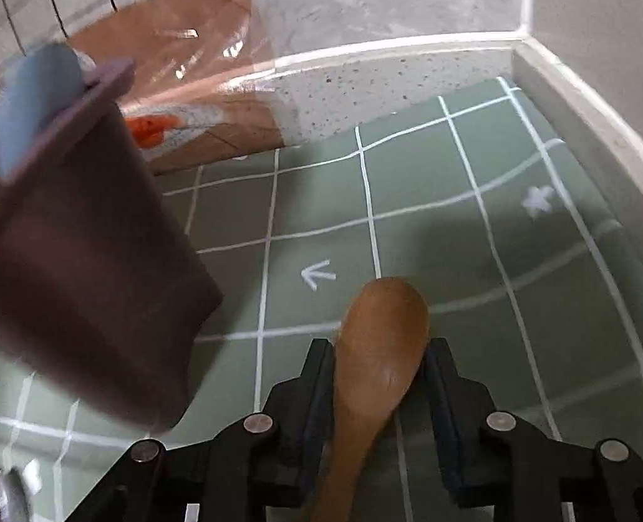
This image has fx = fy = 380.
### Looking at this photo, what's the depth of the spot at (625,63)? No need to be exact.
9 cm

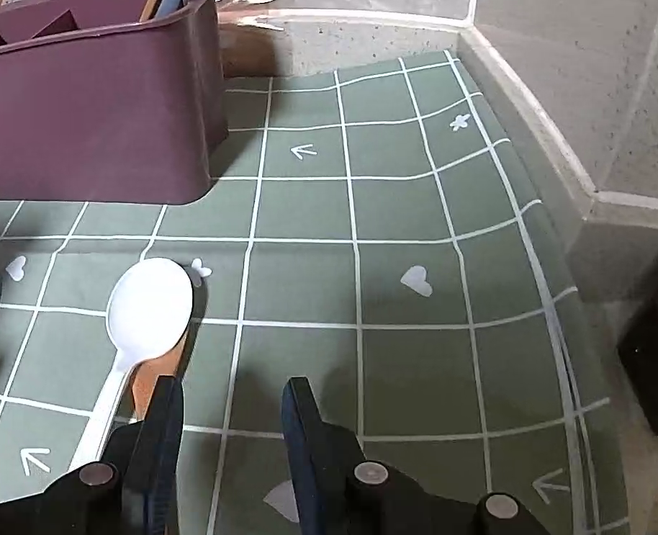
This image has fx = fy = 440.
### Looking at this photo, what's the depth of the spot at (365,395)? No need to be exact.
16 cm

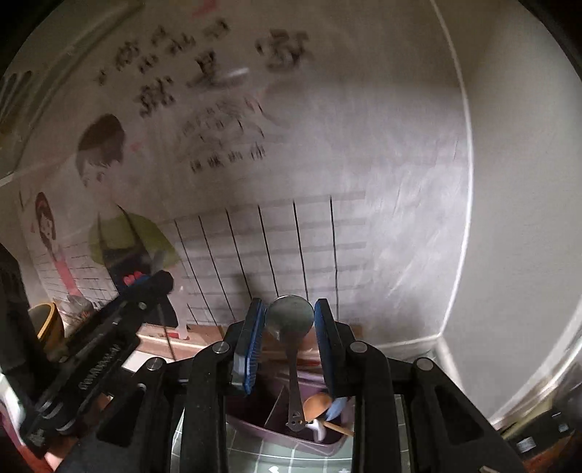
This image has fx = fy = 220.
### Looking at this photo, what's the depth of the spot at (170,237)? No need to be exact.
29 cm

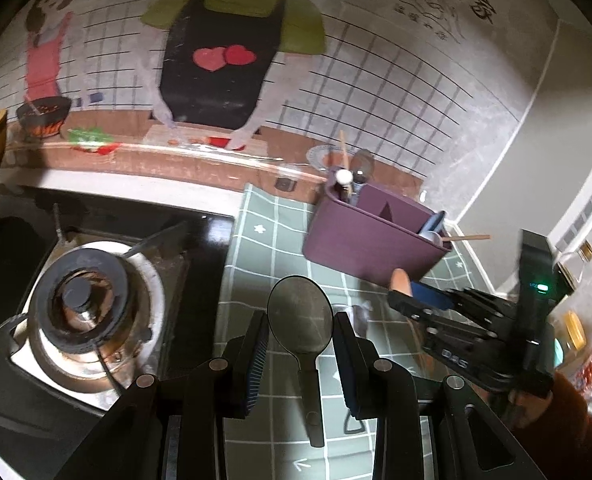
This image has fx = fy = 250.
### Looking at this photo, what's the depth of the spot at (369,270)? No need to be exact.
33 cm

